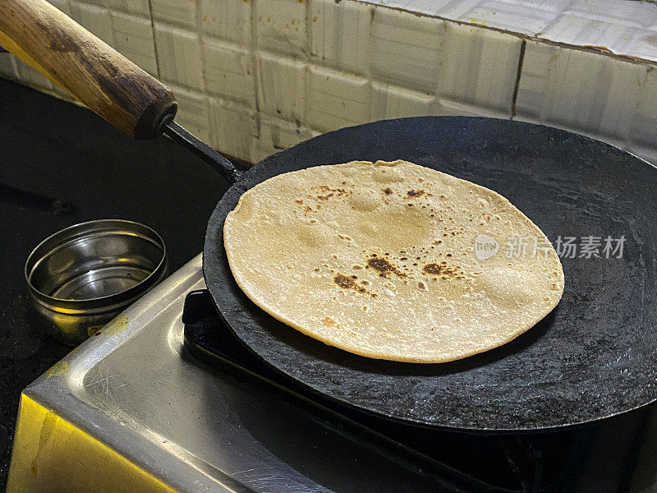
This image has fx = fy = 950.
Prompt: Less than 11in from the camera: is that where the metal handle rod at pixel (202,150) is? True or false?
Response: False

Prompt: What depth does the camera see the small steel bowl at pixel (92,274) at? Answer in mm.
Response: 618mm

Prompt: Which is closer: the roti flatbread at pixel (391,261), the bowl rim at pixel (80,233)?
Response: The roti flatbread

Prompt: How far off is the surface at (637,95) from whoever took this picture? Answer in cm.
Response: 54.2cm

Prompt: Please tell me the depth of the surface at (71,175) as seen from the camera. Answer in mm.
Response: 744mm

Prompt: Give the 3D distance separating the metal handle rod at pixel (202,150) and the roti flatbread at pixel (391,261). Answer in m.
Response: 0.114m

